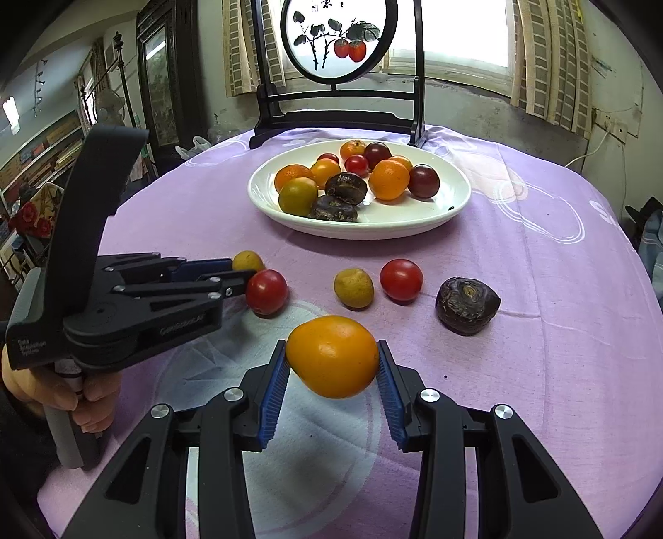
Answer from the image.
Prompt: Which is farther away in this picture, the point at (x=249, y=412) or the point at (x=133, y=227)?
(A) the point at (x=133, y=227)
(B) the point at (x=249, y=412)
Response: (A)

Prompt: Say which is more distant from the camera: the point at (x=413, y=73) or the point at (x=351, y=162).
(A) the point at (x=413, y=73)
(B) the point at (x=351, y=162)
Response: (A)

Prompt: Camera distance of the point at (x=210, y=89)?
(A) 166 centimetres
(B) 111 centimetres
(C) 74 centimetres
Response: (B)

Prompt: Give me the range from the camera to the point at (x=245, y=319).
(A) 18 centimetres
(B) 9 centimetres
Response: (A)

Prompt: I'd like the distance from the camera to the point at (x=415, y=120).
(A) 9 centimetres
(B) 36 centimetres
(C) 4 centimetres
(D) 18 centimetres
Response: (B)

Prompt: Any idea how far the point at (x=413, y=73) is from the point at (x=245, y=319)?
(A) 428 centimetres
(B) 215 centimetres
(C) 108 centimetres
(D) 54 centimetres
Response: (C)

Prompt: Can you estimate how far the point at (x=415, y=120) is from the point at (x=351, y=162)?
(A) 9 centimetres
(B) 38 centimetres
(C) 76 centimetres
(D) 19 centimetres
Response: (D)

